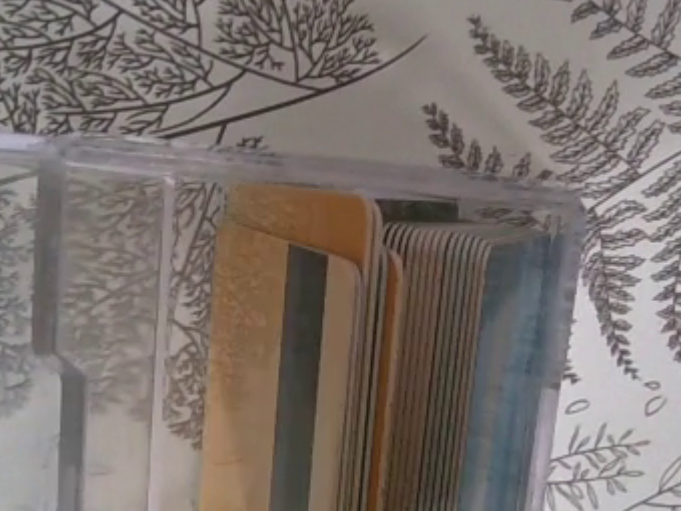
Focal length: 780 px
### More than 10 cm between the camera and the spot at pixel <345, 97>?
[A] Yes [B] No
[A]

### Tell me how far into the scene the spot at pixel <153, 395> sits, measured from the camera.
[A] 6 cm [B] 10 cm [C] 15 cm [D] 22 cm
[C]

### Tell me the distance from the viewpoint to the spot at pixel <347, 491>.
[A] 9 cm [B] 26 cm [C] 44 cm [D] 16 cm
[A]

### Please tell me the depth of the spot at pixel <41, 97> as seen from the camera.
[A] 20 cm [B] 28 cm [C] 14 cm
[C]

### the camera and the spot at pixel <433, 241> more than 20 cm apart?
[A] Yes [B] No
[B]

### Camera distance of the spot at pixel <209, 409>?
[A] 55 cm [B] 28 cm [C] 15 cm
[C]

